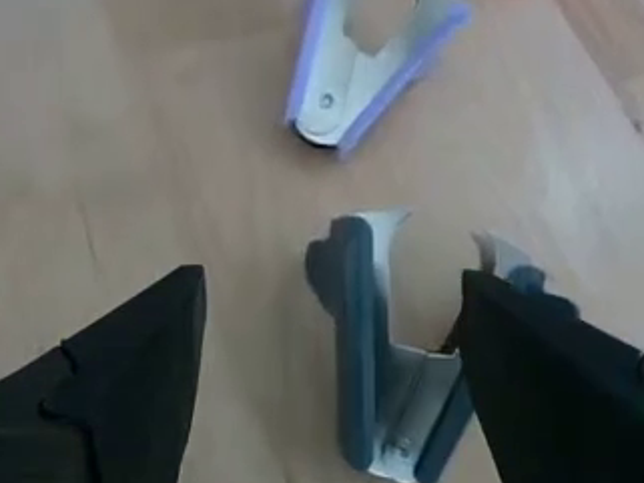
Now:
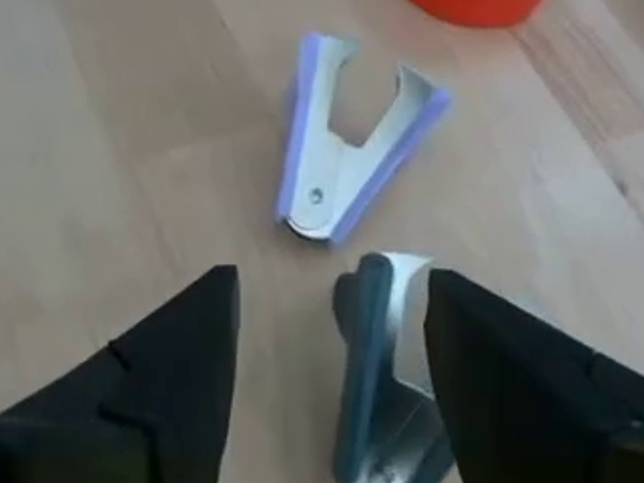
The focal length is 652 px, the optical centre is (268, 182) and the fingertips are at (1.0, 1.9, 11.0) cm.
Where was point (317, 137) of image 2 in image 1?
[331, 42]
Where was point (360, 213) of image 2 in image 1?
[370, 121]
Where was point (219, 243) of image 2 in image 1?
[224, 144]
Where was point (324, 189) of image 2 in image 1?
[335, 94]
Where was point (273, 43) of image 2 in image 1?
out of view
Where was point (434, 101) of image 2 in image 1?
[451, 14]
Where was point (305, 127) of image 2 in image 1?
[319, 31]
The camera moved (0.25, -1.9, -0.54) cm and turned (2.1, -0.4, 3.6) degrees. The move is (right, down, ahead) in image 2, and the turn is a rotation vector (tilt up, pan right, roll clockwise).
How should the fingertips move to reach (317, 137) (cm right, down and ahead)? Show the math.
In image 1: (331, 42)
Lens distortion: small
Without the rotation = (331, 42) rotated by (-2.1, 0.4, -3.6) degrees = (327, 63)
Disparity in y = 63 - 137 = -74 px
Pixels from centre = 63 - 182 = -119 px
Depth = (focal length · move down - pixels from centre · move ahead) / disparity = (652 · (-1.9) - (-119) · (-0.54)) / (-74) = (-1238.8 - 64.26) / (-74) = -1303.06 / (-74) = 17.6 cm
Right of the camera = (x - centre x) · depth / focal length = (317 - 268) · 17.6 / 652 = 1.3 cm
Down from the camera = (y - centre y) · depth / focal length = (137 - 182) · 17.6 / 652 = -1.2 cm
From the fingertips = (right, down, depth) - fingertips = (1.3, -1.2, 17.6) - (1.0, 1.9, 11.0) = (0.3, -3.1, 6.6) cm
If I closed now, would that point be between the fingertips? no
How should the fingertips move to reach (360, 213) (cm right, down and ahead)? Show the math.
In image 1: (370, 121)
Lens distortion: small
Without the rotation = (370, 121) rotated by (-2.1, 0.4, -3.6) degrees = (371, 139)
Disparity in y = 139 - 213 = -74 px
Pixels from centre = 139 - 182 = -43 px
Depth = (focal length · move down - pixels from centre · move ahead) / disparity = (652 · (-1.9) - (-43) · (-0.54)) / (-74) = (-1238.8 - 23.22) / (-74) = -1262.02 / (-74) = 17.1 cm
Right of the camera = (x - centre x) · depth / focal length = (360 - 268) · 17.1 / 652 = 2.4 cm
Down from the camera = (y - centre y) · depth / focal length = (213 - 182) · 17.1 / 652 = 0.8 cm
From the fingertips = (right, down, depth) - fingertips = (2.4, 0.8, 17.1) - (1.0, 1.9, 11.0) = (1.4, -1.1, 6.1) cm
If I closed now, would that point be between the fingertips? no
